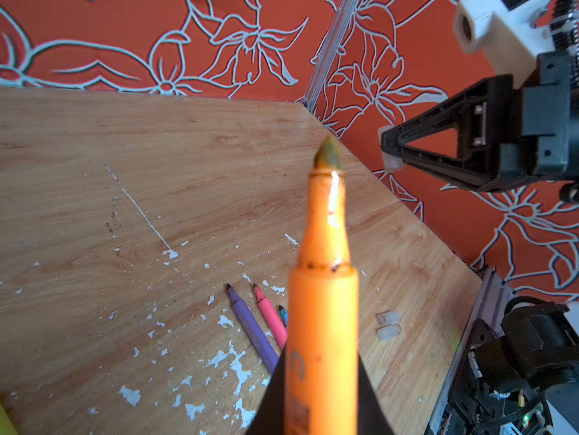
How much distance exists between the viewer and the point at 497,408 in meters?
0.333

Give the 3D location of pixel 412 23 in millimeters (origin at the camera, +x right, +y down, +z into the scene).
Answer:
(313, -459, 574)

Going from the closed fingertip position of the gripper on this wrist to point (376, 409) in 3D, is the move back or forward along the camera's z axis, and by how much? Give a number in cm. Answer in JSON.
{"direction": "back", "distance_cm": 2.6}

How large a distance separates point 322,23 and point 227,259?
699 millimetres

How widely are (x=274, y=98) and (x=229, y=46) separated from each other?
0.686ft

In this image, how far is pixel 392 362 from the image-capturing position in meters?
0.335

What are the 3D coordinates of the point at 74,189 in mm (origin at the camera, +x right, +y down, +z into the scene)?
(-274, -35, 343)

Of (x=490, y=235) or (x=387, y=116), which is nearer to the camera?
(x=490, y=235)

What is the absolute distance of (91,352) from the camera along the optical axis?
247 millimetres

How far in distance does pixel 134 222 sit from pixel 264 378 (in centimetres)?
24.6

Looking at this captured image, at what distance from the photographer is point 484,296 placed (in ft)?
1.640

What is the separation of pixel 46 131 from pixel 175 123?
7.15 inches

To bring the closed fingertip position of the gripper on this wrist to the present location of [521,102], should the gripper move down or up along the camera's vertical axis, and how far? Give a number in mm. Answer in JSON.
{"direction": "up", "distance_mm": 111}

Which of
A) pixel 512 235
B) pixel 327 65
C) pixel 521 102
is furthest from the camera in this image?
pixel 327 65

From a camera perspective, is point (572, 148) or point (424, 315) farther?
point (424, 315)

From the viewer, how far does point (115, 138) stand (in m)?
0.422

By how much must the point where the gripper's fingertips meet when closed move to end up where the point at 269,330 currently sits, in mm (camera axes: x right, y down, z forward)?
(-32, 81, 212)

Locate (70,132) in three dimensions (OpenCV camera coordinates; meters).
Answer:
(-0.327, -0.121, 0.400)

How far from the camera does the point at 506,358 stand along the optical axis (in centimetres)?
32.4

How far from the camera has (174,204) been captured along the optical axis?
0.380 m

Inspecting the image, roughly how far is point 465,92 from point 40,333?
0.399 meters

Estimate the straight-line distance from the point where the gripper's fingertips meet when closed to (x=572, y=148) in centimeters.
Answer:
18.8

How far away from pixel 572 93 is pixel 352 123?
0.672 meters

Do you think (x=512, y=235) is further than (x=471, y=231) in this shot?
No

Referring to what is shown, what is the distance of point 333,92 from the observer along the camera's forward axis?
795 millimetres

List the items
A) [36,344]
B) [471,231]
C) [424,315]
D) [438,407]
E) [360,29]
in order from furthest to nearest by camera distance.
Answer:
[360,29] → [471,231] → [424,315] → [438,407] → [36,344]

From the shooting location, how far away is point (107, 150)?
0.401m
